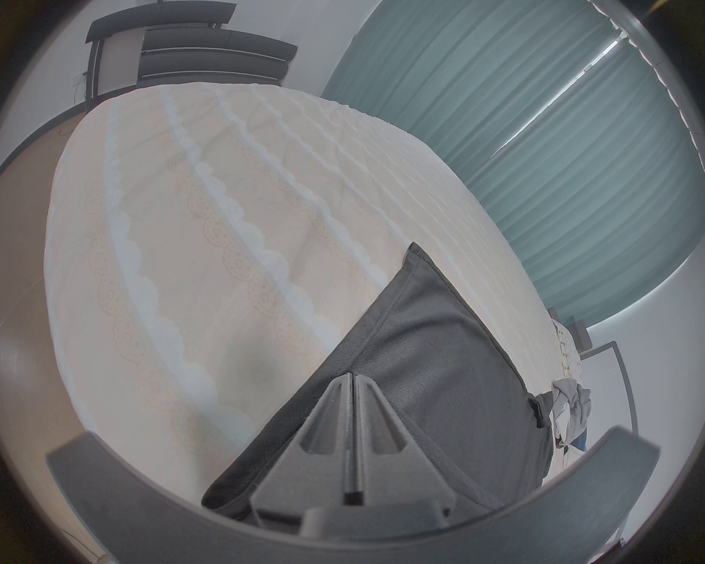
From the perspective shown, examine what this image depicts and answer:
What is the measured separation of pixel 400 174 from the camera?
0.358m

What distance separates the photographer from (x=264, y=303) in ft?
0.363

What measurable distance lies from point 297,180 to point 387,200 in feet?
0.445

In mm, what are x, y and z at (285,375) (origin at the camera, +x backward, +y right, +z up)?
(-98, -37, -53)

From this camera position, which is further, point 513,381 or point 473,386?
point 513,381

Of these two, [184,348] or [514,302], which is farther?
[514,302]

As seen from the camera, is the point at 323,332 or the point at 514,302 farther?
the point at 514,302

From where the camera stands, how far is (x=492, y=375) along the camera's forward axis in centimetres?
18.4

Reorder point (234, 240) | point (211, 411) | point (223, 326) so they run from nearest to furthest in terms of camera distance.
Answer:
point (211, 411)
point (223, 326)
point (234, 240)

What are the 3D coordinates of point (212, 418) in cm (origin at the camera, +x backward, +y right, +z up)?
(-6.8, -6.7, -6.6)

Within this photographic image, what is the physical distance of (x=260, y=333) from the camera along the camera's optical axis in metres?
0.102

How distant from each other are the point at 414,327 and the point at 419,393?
0.167 ft

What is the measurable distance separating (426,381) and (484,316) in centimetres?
21.0

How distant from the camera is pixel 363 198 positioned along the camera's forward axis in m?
0.229

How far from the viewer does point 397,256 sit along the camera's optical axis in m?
0.207

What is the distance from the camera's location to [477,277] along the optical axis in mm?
319

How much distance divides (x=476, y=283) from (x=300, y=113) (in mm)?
448

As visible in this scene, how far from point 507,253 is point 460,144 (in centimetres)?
93.4

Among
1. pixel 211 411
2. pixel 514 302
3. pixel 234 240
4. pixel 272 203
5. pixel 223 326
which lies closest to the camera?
pixel 211 411

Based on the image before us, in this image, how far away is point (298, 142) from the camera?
226 mm

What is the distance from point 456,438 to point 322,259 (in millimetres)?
186

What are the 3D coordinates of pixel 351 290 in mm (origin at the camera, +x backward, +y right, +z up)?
(-152, 0, -7)

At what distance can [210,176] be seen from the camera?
126mm
